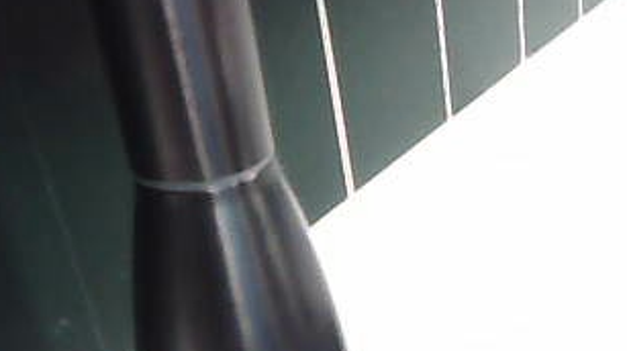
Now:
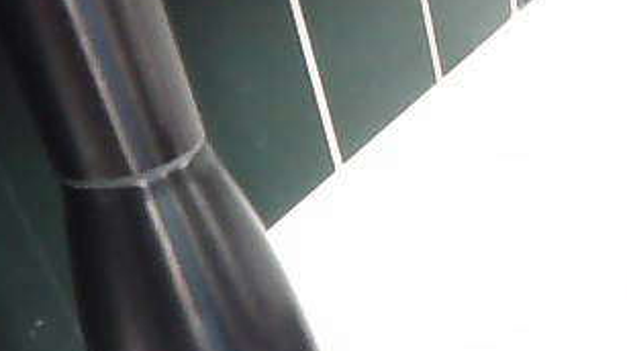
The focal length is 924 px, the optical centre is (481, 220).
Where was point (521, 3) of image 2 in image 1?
[530, 52]
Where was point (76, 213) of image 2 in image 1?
[146, 212]
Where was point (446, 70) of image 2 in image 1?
[456, 109]
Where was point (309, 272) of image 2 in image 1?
hidden
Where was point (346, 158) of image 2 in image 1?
[358, 186]
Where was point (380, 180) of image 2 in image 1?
[390, 211]
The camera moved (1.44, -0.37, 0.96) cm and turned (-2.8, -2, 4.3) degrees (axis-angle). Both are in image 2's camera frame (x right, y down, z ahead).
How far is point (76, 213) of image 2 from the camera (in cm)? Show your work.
Match in image 1: (146, 212)
Lens distortion: small
Without the rotation = (146, 212) rotated by (2.8, 2, -4.3) degrees = (180, 191)
Parallax in x = 180 - 76 = 104 px
Pixels from centre = 180 - 481 = -301 px
Depth = (focal length · move right - pixels from centre · move ahead) / parallax = (924 · 1.44 - (-301) · 0.96) / 104 = (1330.56 - (-288.96)) / 104 = 1619.52 / 104 = 15.6 cm
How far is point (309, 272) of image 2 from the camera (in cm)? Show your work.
Match in image 1: hidden, so can't triangulate
Estimated depth ≈ 31.2 cm
